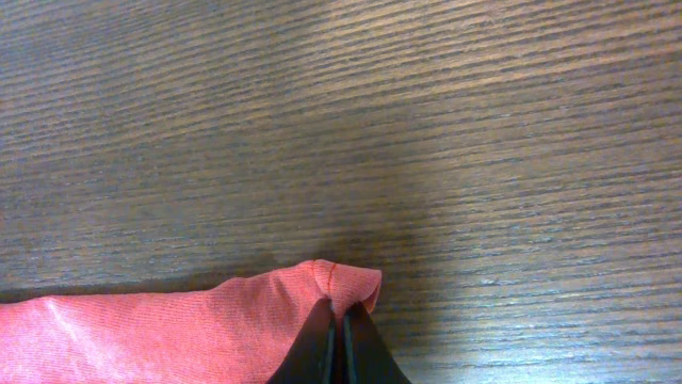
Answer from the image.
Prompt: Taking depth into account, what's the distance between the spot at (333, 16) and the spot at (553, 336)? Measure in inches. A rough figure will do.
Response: around 4 in

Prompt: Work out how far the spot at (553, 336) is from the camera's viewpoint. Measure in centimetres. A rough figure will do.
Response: around 9 cm

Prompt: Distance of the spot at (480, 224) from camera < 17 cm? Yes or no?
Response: yes

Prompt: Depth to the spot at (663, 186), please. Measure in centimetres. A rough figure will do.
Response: around 9 cm

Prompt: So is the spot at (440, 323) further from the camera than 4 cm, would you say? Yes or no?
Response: yes

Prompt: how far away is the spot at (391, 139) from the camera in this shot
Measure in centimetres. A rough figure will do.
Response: around 10 cm

